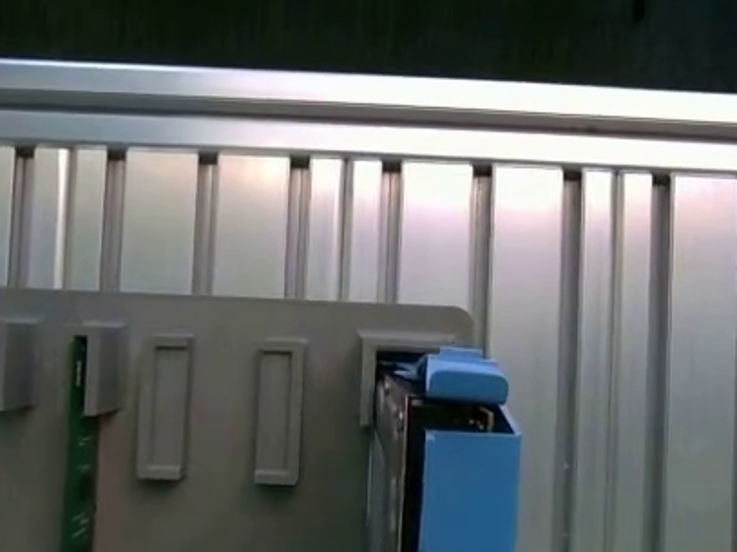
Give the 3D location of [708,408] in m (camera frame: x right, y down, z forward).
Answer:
(0.150, 0.058, 0.308)

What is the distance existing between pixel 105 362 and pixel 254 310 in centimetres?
6.2

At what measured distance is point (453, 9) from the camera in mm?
1157

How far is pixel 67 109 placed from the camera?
12.48 inches

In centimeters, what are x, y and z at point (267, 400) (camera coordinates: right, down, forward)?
(-4.1, 5.1, 29.0)

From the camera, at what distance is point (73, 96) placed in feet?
1.03

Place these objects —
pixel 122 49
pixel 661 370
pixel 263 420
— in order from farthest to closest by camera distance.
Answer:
pixel 122 49 > pixel 661 370 > pixel 263 420

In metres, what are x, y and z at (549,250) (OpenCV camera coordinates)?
(0.079, -0.011, 0.313)

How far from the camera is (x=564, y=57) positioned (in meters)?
1.16

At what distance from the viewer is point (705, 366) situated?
309mm

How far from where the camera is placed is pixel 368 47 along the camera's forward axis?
3.756ft

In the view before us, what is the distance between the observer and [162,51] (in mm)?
1137

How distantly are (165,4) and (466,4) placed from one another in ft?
1.55

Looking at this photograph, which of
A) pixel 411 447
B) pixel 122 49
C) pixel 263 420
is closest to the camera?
pixel 411 447

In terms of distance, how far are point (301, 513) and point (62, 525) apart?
92mm

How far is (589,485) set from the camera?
0.30 metres

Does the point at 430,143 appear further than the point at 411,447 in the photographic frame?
Yes

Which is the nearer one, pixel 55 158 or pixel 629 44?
pixel 55 158

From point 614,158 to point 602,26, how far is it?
0.96 meters

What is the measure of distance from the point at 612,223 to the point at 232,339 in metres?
0.17

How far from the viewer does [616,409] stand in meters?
0.31

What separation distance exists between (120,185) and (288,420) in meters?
0.13

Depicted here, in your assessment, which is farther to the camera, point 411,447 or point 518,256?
point 518,256
